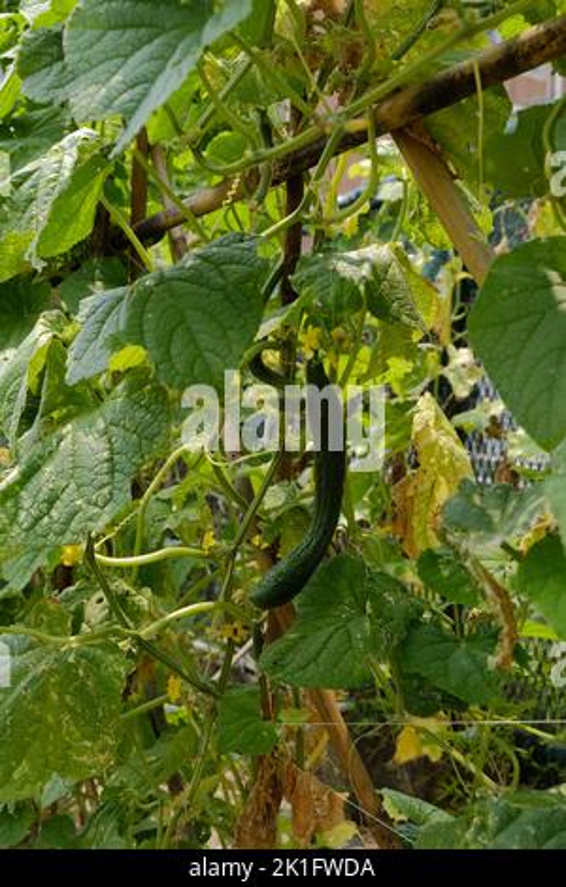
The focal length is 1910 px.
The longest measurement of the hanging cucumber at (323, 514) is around 0.2 m.
